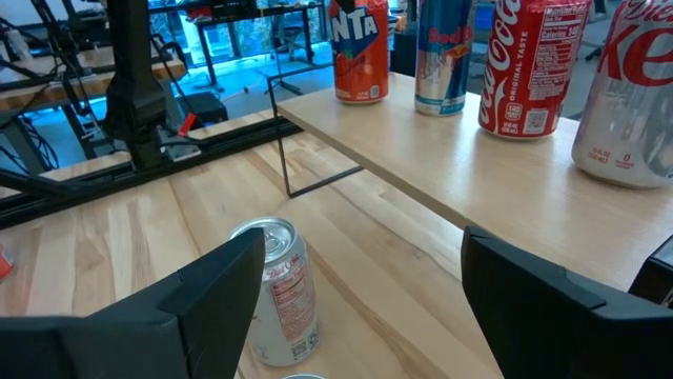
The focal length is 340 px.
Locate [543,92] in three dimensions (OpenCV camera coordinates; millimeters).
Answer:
(164, -75, 264)

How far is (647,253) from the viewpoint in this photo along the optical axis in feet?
0.594

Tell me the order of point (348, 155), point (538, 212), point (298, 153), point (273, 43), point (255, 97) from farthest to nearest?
point (273, 43) > point (255, 97) > point (298, 153) > point (348, 155) > point (538, 212)

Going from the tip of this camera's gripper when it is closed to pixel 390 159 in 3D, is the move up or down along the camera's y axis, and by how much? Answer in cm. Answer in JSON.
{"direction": "up", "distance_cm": 4.3}

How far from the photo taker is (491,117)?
0.295m

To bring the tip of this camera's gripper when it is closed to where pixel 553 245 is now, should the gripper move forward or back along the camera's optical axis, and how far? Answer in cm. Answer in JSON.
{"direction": "forward", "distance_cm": 8.2}

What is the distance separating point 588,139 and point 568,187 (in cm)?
3.6

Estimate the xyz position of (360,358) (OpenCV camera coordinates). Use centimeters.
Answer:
(2.3, 15.0, 29.8)

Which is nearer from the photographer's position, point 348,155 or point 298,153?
point 348,155

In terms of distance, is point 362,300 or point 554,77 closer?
point 554,77

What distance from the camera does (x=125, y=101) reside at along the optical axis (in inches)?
20.32

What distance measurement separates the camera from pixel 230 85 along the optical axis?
355.3 cm

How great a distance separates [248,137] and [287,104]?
0.280m

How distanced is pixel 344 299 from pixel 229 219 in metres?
0.221

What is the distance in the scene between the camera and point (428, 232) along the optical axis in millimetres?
429

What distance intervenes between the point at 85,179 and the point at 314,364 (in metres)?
0.557

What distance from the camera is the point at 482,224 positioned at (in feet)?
0.695

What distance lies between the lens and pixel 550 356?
72 millimetres

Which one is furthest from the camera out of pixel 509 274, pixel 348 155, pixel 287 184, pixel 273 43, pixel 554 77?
pixel 273 43

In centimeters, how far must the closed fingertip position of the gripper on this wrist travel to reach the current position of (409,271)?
28.9

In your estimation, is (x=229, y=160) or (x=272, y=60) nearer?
(x=229, y=160)

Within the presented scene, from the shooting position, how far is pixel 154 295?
63 millimetres

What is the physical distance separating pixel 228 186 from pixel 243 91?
307.5 cm

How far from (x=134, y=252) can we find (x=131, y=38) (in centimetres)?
29.8

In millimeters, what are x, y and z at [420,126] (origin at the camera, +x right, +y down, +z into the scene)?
(87, -62, 342)

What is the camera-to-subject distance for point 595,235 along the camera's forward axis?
19.5 cm

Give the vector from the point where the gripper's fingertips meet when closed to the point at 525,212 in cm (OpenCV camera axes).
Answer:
(11.3, -0.3, 10.9)
